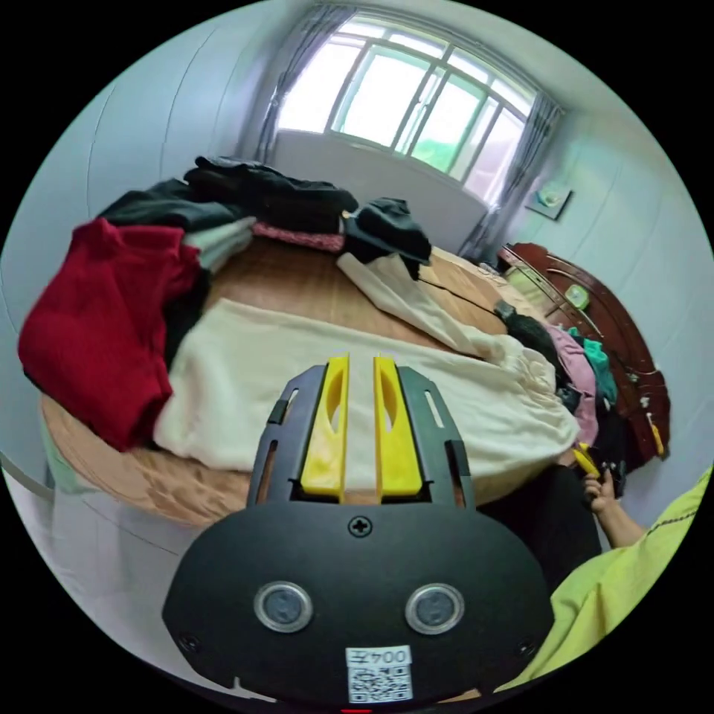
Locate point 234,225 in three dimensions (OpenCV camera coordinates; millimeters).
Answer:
(-296, -322, 374)

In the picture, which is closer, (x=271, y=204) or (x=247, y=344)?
(x=247, y=344)

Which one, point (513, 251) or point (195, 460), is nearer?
point (195, 460)

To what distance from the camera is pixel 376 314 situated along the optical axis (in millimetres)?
480

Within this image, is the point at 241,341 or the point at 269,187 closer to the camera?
the point at 241,341

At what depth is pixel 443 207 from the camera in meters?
1.69

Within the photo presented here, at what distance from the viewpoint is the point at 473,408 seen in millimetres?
369

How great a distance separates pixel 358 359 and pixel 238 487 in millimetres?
264

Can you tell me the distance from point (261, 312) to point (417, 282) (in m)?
0.56

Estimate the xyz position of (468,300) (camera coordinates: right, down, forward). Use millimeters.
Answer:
(470, -278, 823)

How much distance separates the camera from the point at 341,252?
2.014 ft

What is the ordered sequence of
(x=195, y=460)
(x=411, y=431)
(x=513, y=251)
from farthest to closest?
(x=513, y=251) > (x=195, y=460) > (x=411, y=431)

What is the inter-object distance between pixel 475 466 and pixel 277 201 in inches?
29.68

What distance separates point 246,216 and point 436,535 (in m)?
0.66

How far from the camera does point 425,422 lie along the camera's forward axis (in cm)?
8.2

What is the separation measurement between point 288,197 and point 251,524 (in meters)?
0.67

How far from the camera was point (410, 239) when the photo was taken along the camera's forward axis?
0.58m

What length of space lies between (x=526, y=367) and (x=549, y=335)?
40.9cm

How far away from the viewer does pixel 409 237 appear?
0.57m

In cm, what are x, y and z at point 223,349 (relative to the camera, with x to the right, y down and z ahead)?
(-20.9, -2.1, 27.7)

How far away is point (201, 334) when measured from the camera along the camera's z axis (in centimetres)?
26.9

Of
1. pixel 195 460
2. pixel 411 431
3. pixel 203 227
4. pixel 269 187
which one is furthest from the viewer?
pixel 269 187

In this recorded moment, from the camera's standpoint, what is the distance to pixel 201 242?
0.26 m
